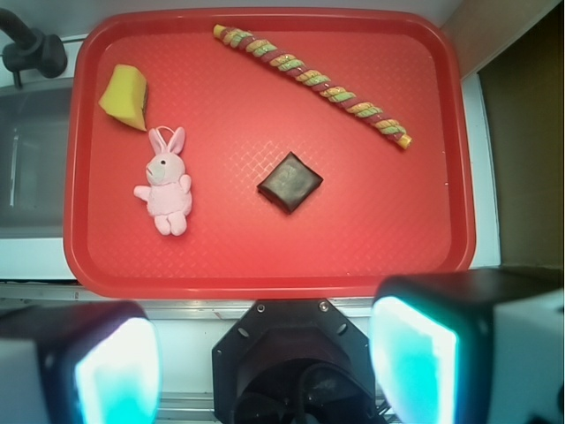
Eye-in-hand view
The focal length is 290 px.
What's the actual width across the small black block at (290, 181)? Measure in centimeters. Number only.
5

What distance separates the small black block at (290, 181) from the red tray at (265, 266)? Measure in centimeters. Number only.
9

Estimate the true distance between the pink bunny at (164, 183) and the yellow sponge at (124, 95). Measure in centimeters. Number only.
9

